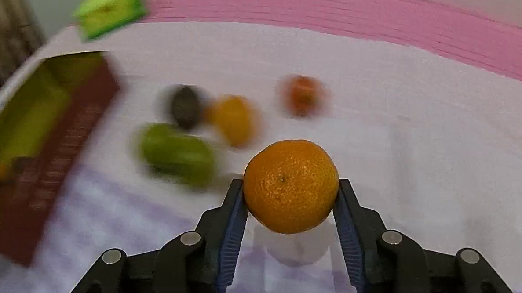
toward the orange dimpled mandarin, the camera-relative depth direction for the dark fruit seen at <185, 106>: closer
Horizontal move in the image needed to bring the orange dimpled mandarin to the dark fruit seen at <185, 106>: left.
Which way the red-orange fruit seen at <302, 95> moves to reach the dark fruit seen at <185, 106>, left or right in the image: left.
the red-orange fruit seen at <302, 95> is the destination; in depth from the camera, the orange dimpled mandarin goes farther
The translation of the yellow-orange fruit seen at <234, 119> that puts it where the red-orange fruit seen at <302, 95> is, in camera coordinates, is 50 millimetres to the right, 19 millimetres up and 16 millimetres forward.
The orange dimpled mandarin is the target; the vertical direction the dark fruit seen at <185, 106> needs to travel in the image is down.
